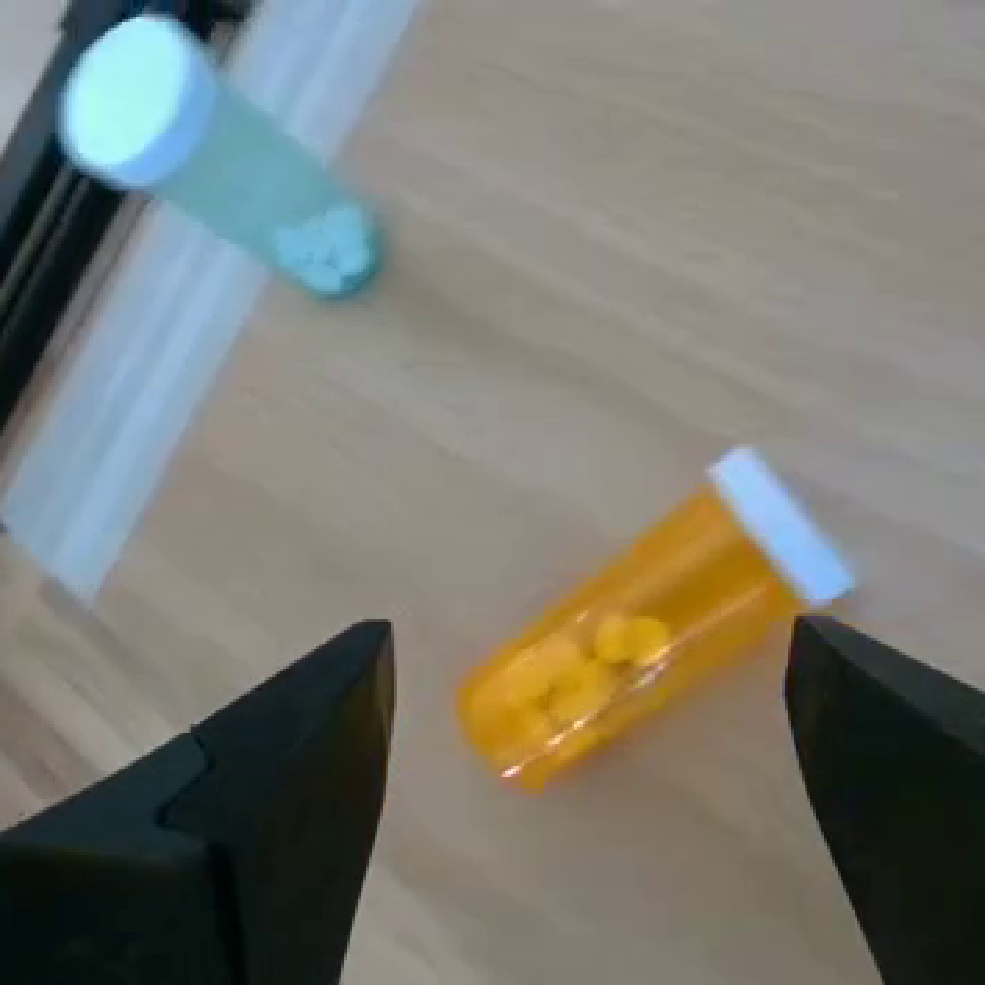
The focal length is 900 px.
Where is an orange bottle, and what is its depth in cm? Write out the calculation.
Position in the image: (731, 567)
Edges: (482, 756), (804, 509)
Span in the image = √((804 − 482)² + (756 − 509)²) = 406 px
Actual span ≈ 6.7 cm
Distance = focal length × actual span ÷ span in the image = 900 × 6.7 ÷ 406 = 14.9 cm
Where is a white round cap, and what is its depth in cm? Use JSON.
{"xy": [140, 98], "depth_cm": 13.9}
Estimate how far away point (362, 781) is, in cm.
8.9
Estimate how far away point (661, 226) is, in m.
0.166
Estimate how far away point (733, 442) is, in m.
0.154
